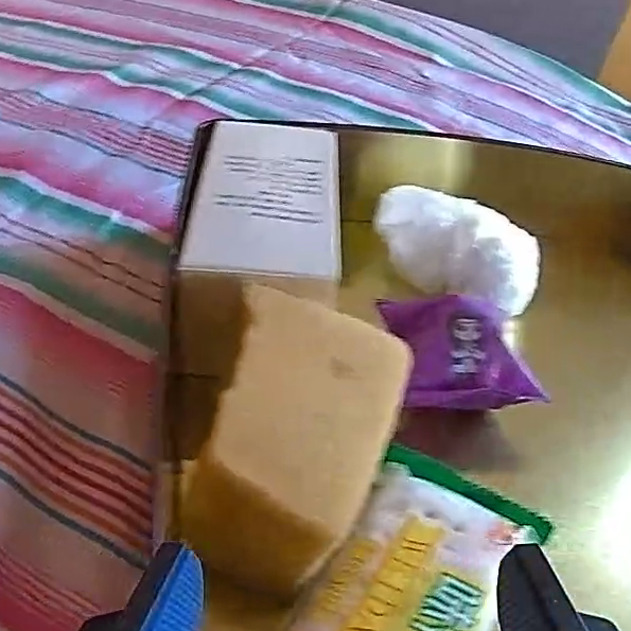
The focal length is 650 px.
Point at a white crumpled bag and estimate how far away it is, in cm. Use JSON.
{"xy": [458, 251], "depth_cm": 26.6}
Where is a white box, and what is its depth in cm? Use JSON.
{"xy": [268, 203], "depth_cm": 22.3}
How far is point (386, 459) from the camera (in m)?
0.211
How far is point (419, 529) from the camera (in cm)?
18.9
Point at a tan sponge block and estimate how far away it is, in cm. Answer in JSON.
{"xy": [300, 447], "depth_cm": 16.4}
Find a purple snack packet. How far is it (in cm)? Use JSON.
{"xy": [458, 355], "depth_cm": 22.3}
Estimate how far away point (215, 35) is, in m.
0.436
